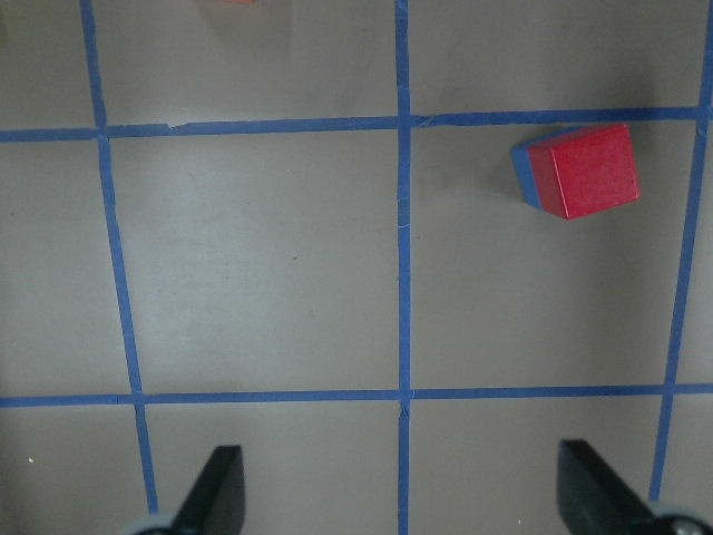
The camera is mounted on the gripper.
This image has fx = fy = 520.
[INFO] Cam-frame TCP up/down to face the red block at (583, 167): up
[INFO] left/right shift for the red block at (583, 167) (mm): right 134
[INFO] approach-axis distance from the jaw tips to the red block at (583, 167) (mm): 190
